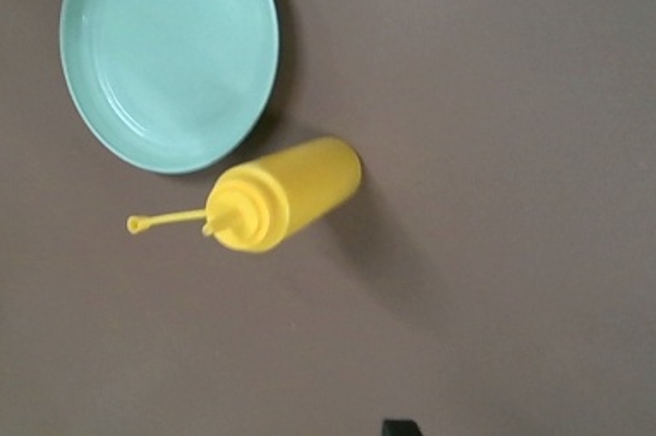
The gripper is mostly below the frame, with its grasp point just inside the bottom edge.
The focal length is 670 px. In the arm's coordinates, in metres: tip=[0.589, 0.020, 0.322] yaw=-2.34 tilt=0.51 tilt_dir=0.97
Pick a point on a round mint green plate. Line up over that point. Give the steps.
Round mint green plate: pixel (169, 16)
Spot straight below the gripper: (448, 196)
Gap right in the image ~ -0.217 m
Gap up in the image ~ 0.125 m
Image right, in the arm's axes = (cos(yaw), sin(yaw)) = (cos(-2.34), sin(-2.34)) = (-0.696, -0.718)
Image up, in the arm's axes = (-sin(yaw), cos(yaw)) = (0.718, -0.696)
Move = gap right * image right + gap up * image up = -0.217 * (-0.696, -0.718) + 0.125 * (0.718, -0.696) = (0.241, 0.069) m
Goal = tip + move = (0.589, 0.020) + (0.241, 0.069) = (0.830, 0.089) m
Distance to move = sqrt(0.241**2 + 0.069**2) = 0.251 m
Lined up before the move (within 0.02 m)? 0.251 >= 0.02, so no
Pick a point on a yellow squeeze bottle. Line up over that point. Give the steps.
Yellow squeeze bottle: pixel (272, 196)
Spot straight below the gripper: (448, 196)
Gap right in the image ~ -0.068 m
Gap up in the image ~ 0.019 m
Image right, in the arm's axes = (cos(yaw), sin(yaw)) = (cos(-2.34), sin(-2.34)) = (-0.696, -0.718)
Image up, in the arm's axes = (-sin(yaw), cos(yaw)) = (0.718, -0.696)
Move = gap right * image right + gap up * image up = -0.068 * (-0.696, -0.718) + 0.019 * (0.718, -0.696) = (0.061, 0.036) m
Goal = tip + move = (0.589, 0.020) + (0.061, 0.036) = (0.650, 0.056) m
Distance to move = sqrt(0.061**2 + 0.036**2) = 0.071 m
Lined up before the move (within 0.02 m)? 0.071 >= 0.02, so no
